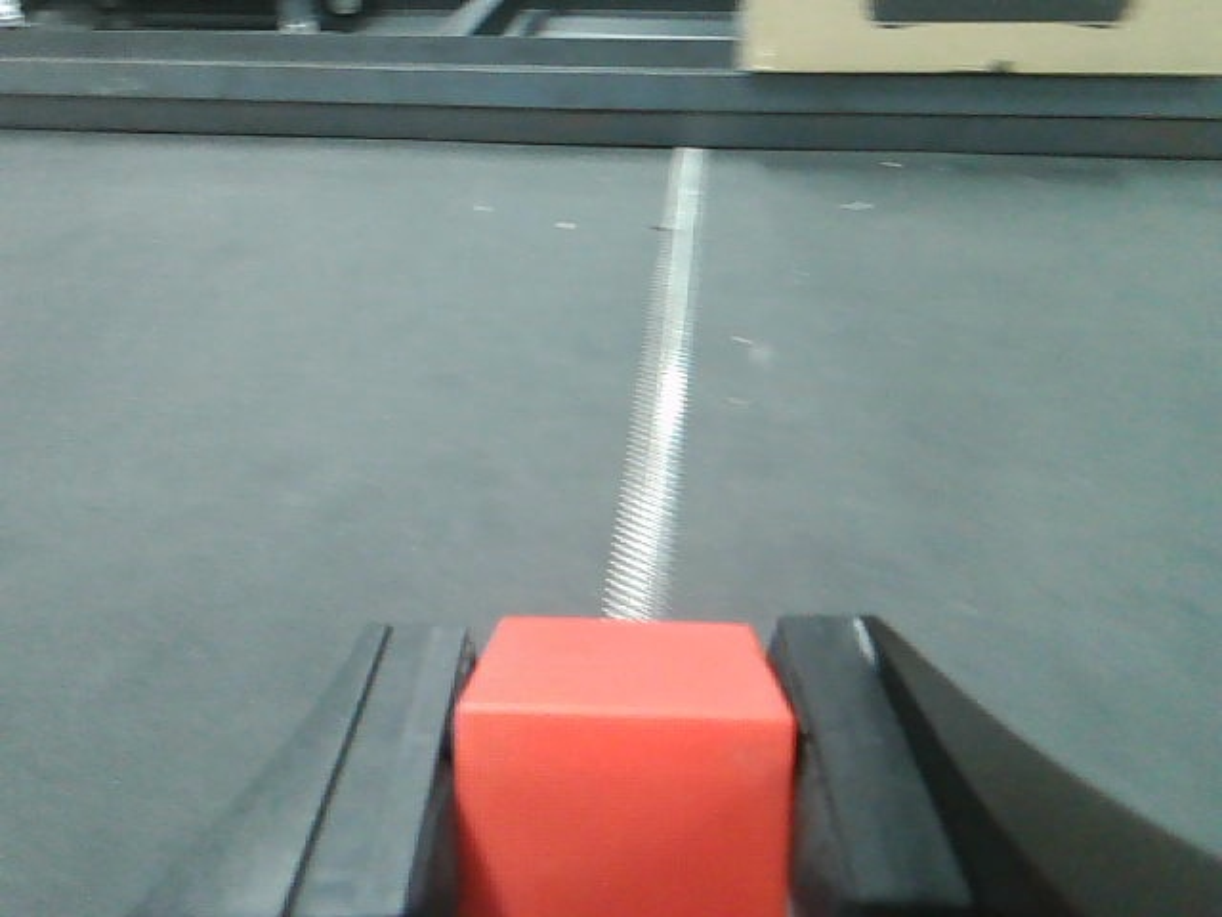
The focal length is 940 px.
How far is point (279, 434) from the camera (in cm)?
62.4
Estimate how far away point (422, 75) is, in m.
1.023
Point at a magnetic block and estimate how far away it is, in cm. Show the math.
Position in the image: (625, 749)
Edge pixels: (455, 767), (793, 767)
Size in the image = 793 − 455 = 338 px
Real size ≈ 3.2 cm
Distance = focal length × real size / size in the image = 940 × 3.2 / 338 = 8.9 cm
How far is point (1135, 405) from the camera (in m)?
0.636
